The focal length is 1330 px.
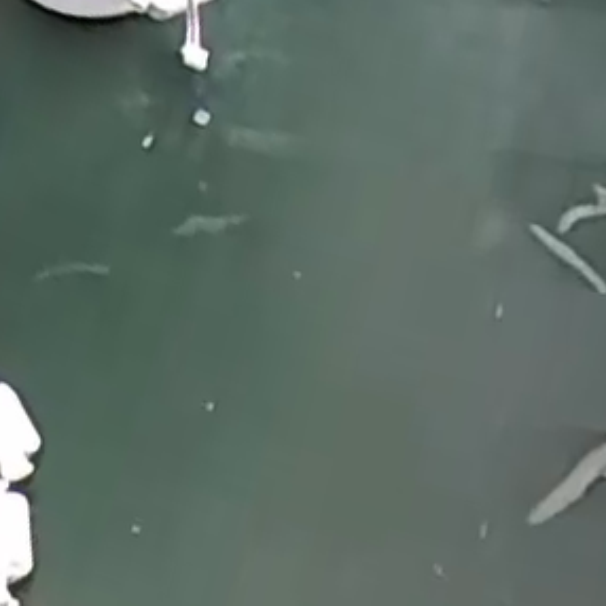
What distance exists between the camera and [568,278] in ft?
1.10

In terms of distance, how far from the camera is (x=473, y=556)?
29.1cm

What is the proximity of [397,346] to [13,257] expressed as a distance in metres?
0.10

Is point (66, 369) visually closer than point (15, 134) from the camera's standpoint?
Yes

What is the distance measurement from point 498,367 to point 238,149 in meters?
0.10

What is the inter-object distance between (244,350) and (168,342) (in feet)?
0.06

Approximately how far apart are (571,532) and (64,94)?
7.55 inches

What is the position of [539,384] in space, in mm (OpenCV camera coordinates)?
(54, 19, 313)

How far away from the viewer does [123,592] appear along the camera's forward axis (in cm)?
28.6

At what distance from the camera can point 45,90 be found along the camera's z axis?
388 mm

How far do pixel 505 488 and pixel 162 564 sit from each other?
7.7 centimetres

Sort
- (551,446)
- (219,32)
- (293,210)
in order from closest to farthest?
(551,446)
(293,210)
(219,32)

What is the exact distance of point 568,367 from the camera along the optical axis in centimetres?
31.7

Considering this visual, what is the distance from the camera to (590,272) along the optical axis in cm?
33.6

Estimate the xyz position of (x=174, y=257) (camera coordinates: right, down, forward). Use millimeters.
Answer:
(-33, -12, 345)

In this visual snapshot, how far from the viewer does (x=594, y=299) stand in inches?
12.94

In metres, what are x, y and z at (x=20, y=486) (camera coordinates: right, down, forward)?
(-0.064, 0.041, 0.298)

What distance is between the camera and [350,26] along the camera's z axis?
39.2 cm

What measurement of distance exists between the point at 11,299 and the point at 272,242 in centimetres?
6.9

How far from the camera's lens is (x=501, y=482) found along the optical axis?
11.85 inches

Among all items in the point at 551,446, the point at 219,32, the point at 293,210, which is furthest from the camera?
the point at 219,32

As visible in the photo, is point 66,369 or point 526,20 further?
point 526,20

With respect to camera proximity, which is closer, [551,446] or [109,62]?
[551,446]
